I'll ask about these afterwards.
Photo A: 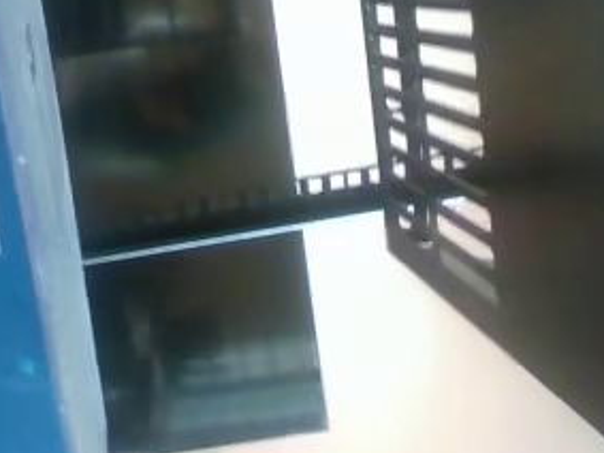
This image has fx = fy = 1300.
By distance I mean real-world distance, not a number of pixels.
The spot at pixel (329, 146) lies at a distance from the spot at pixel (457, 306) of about eight feet.
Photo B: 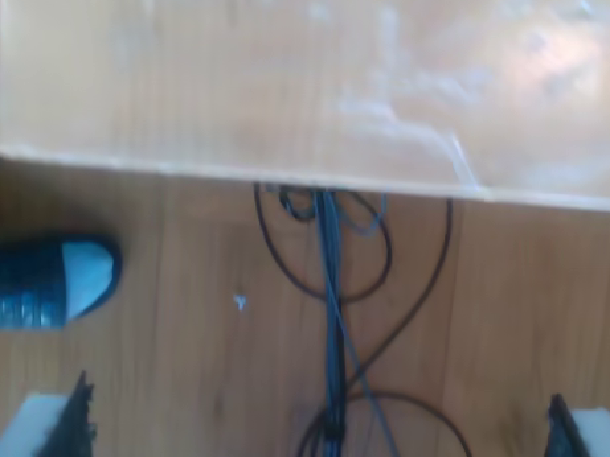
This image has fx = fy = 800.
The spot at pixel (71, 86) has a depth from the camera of one foot.
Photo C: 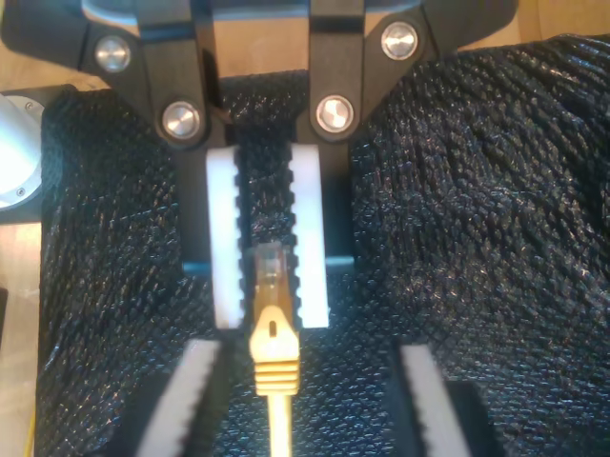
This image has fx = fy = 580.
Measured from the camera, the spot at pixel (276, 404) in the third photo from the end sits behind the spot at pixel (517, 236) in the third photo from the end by nine feet.
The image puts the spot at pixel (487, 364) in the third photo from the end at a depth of eleven feet.
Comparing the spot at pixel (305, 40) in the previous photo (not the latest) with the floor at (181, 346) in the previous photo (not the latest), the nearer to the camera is the spot at pixel (305, 40) in the previous photo (not the latest).
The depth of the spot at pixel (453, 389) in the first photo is eleven feet.
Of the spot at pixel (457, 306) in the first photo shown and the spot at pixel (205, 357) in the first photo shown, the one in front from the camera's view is the spot at pixel (457, 306) in the first photo shown.
